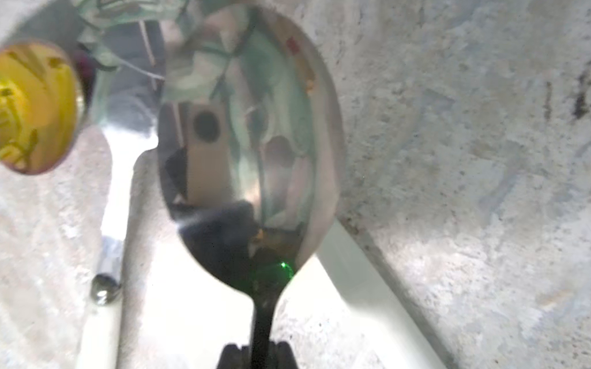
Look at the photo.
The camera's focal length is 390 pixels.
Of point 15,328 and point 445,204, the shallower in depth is point 445,204.
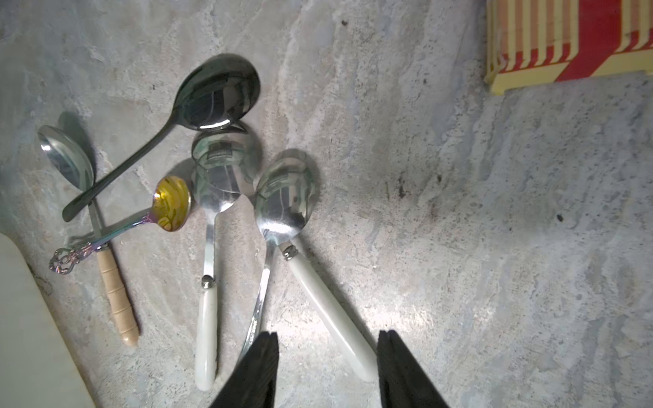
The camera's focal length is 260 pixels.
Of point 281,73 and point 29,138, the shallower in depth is point 281,73.
